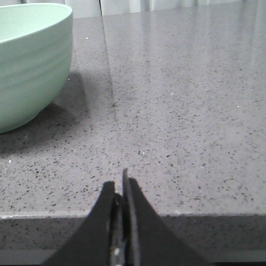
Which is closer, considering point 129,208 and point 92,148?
point 129,208

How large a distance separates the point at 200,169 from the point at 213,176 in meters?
0.01

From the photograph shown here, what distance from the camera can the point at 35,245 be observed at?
0.639ft

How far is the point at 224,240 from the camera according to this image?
185 millimetres

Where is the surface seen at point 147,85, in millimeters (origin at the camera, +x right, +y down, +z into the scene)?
(18, -58, 335)

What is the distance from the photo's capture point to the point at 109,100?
1.026ft

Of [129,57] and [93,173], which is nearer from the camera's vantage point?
[93,173]

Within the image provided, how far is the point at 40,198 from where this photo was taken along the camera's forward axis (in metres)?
0.20

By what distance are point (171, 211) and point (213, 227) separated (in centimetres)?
2.8

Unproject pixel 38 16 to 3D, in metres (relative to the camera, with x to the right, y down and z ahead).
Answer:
(-0.113, -0.140, 0.321)

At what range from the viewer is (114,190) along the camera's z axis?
10.2 centimetres

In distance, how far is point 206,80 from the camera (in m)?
0.33

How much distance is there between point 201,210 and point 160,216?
1.03 inches

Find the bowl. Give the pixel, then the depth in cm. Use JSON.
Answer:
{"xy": [1, 66], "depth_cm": 19.2}

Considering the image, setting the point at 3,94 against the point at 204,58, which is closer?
the point at 3,94

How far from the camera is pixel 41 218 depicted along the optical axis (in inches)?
7.17

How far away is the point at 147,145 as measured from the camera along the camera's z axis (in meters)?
0.24

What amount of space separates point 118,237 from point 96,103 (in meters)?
0.23
